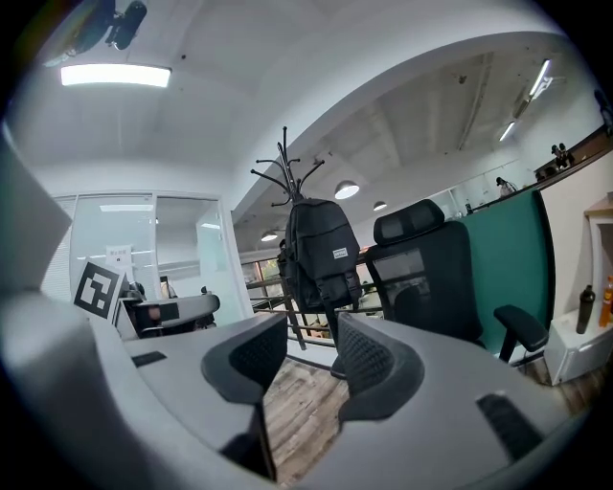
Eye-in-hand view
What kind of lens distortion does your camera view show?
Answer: Strong fisheye distortion with dark corners.
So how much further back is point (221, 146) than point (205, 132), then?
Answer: 0.38 metres.
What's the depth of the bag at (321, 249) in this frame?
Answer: 0.50 metres.
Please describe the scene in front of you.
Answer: You are in an office-like room with white walls and a wooden-looking floor, with your gripper's jaws at the bottom of the view. A black backpack hangs on a dark coat stand, next to a black office chair with a headrest and a green panel behind it. Glass partitions and a black-and-white square marker are on the left.
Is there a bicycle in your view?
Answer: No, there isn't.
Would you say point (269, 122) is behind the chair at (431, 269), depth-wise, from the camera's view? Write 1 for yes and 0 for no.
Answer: 1
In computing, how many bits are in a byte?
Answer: Eight bits.
